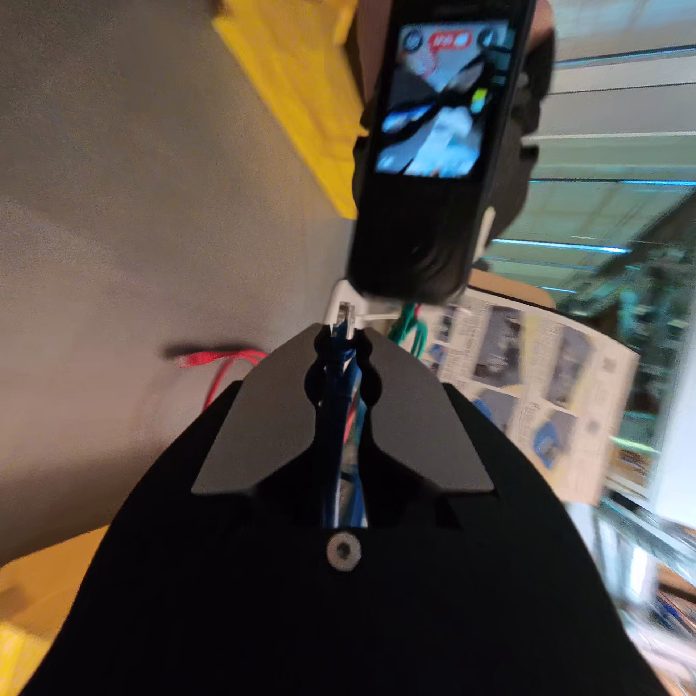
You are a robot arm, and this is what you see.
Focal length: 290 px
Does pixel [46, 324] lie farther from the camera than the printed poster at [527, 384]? nope
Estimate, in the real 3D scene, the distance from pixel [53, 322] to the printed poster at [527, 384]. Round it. 21 inches
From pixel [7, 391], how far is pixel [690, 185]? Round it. 205 inches
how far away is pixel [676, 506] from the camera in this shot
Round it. 80 inches
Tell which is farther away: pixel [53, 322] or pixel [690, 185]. pixel [690, 185]
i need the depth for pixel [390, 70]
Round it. 3 inches
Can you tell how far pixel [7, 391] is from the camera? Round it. 7 inches
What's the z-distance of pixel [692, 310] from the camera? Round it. 85 inches
